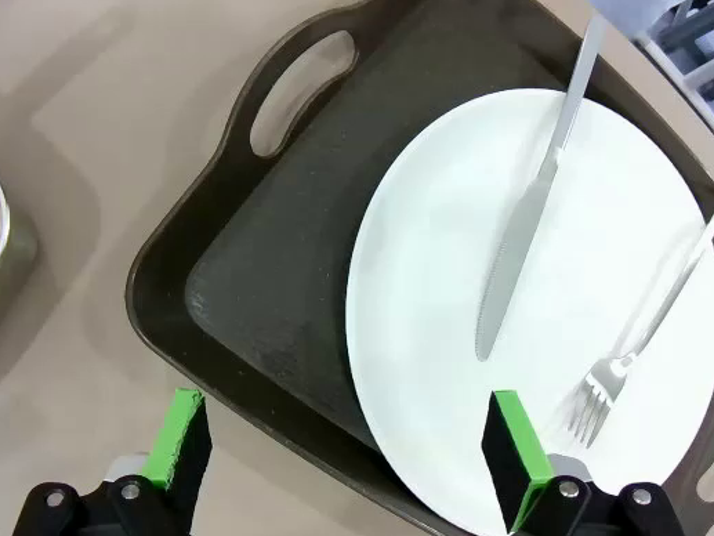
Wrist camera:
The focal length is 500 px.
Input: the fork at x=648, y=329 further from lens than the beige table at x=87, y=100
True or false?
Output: true
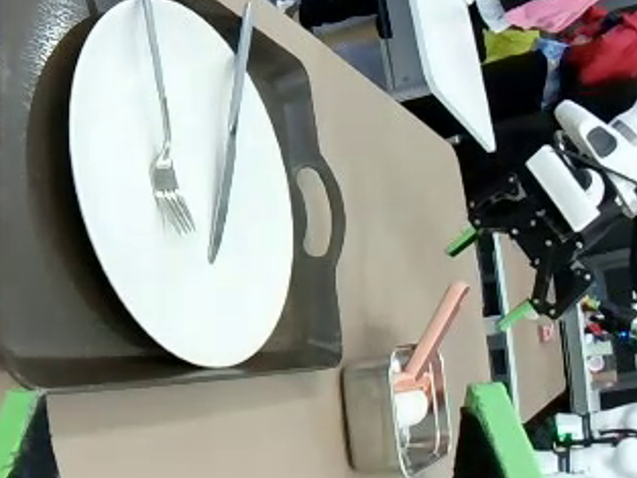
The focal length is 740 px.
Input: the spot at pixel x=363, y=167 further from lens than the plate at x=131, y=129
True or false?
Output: true
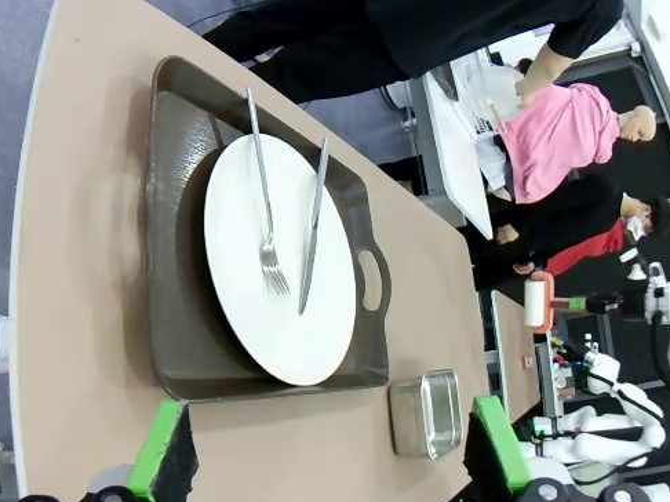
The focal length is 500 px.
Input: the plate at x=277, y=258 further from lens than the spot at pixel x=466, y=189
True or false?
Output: false
